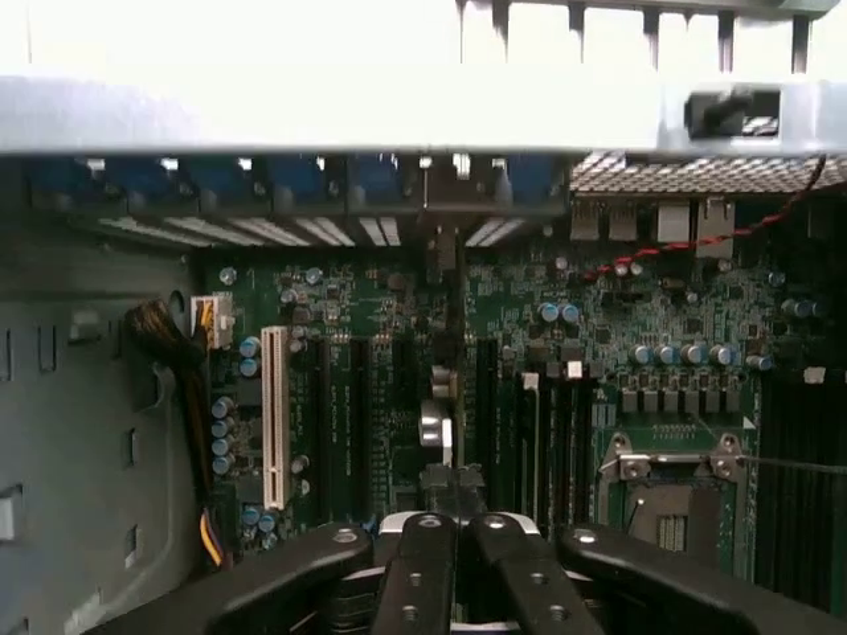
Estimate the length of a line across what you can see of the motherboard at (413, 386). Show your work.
Physical size ≈ 27.5 cm
Opposite edges: (212, 385), (763, 389)
Size in pixels = √((763 − 212)² + (389 − 385)²) = 551 px
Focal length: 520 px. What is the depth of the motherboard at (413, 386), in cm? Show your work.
Distance from the camera = focal length × physical size / size in pixels = 520 × 27.5 / 551 = 26.0 cm
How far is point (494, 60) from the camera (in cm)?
26.7
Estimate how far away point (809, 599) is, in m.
0.263
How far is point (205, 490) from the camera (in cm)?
25.1
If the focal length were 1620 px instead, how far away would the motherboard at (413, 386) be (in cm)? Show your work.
Distance from the camera = focal length × physical size / size in pixels = 1620 × 27.5 / 551 = 80.9 cm
